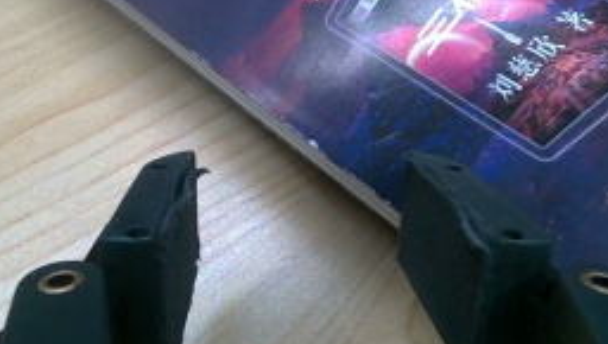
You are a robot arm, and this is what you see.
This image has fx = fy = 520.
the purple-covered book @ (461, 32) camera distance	4.2 inches
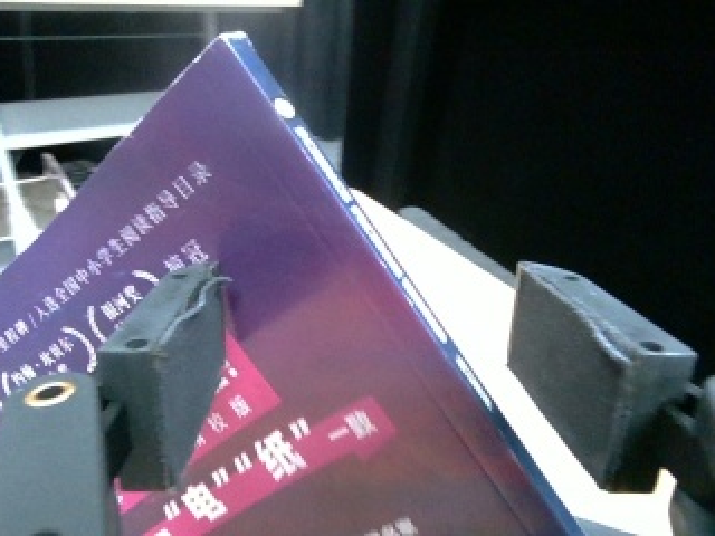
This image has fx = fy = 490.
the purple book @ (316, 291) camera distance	3.1 inches
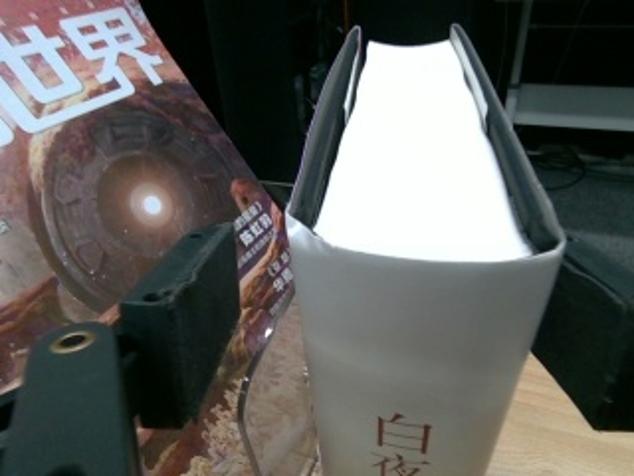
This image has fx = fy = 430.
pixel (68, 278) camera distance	7.0 inches
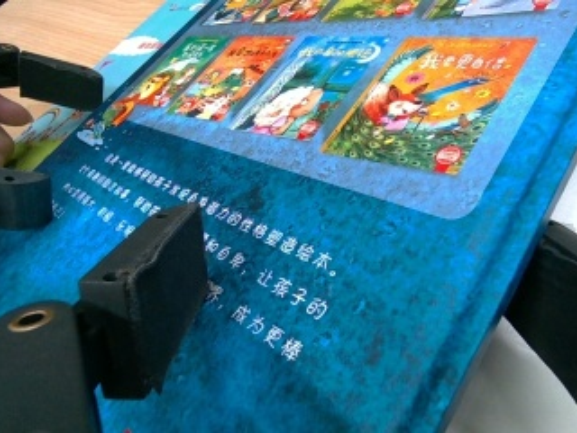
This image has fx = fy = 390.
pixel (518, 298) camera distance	3.3 inches
